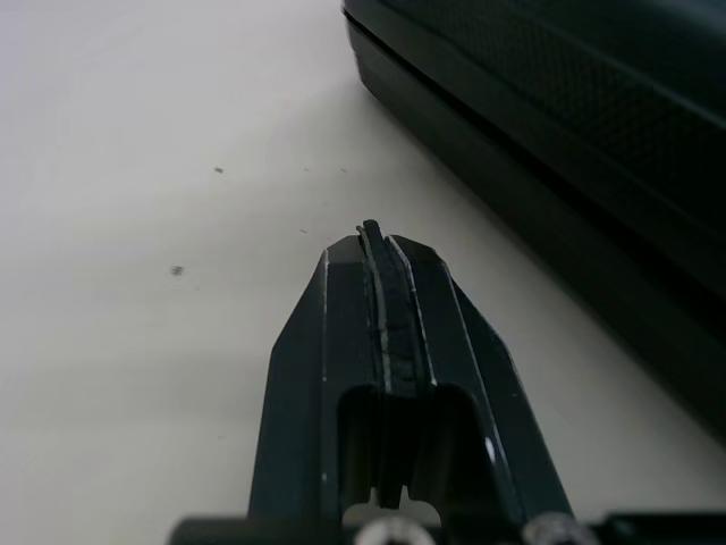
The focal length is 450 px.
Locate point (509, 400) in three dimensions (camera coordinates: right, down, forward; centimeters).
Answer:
(1.9, 1.7, 5.7)

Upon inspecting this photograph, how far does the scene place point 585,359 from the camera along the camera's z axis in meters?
0.099

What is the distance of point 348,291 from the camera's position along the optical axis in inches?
2.62

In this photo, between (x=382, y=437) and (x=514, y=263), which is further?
(x=514, y=263)

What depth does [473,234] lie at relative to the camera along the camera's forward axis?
4.79 inches

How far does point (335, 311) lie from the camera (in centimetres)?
6.4

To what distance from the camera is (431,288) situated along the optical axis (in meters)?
0.068

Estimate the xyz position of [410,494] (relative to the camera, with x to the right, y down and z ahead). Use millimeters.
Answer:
(7, 34, 67)

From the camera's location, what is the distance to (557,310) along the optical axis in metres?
0.105

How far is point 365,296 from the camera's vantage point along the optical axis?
0.216 ft

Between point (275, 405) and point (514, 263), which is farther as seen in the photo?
point (514, 263)

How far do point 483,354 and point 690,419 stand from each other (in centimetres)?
6.1

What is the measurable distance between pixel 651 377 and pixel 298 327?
0.262 ft

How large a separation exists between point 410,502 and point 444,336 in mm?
28

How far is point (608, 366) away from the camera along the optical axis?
9.7 centimetres

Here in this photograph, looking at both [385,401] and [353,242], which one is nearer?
[385,401]

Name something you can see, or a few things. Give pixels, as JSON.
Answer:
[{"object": "case wall", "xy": [545, 149]}]

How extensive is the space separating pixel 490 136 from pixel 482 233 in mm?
26
